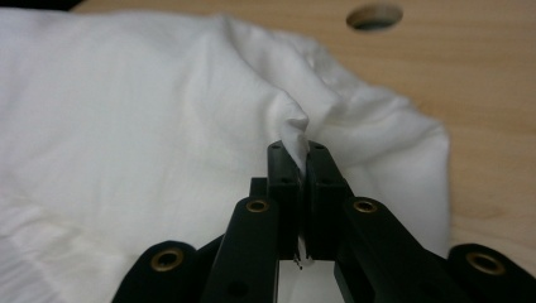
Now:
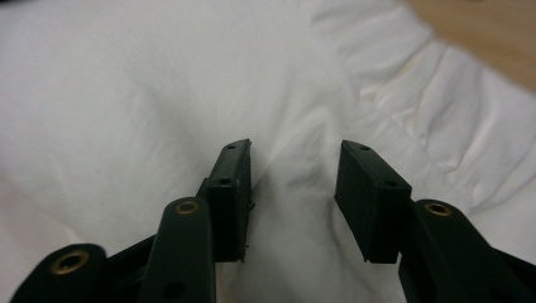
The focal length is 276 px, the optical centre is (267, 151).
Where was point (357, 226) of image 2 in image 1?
on the gripper
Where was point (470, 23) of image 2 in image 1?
[374, 73]
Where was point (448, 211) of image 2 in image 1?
on the gripper
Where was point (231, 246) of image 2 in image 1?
on the gripper
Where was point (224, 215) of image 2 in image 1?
on the gripper
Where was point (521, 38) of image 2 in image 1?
[434, 79]
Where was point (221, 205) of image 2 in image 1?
on the gripper
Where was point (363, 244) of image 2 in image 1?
on the gripper
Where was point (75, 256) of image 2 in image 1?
on the gripper
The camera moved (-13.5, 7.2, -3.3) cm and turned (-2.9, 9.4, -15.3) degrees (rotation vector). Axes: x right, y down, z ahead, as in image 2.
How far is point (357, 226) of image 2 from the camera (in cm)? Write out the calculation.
Same point in image 1: it moves with the camera, so can't triangulate
Depth ≈ 8.8 cm
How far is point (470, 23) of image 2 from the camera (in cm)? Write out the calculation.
Same point in image 1: (374, 73)
Lens distortion: small
With the camera's turn undone = (374, 73) rotated by (2.9, -9.4, 15.3) degrees = (344, 87)
Disparity in x = 344 - 470 = -126 px
Pixels from centre = 344 - 267 = 77 px
Depth = (focal length · move right - pixels from centre · move ahead) / disparity = (276 · (-13.5) - 77 · (-3.3)) / (-126) = (-3726 - (-254.1)) / (-126) = -3471.9 / (-126) = 27.6 cm
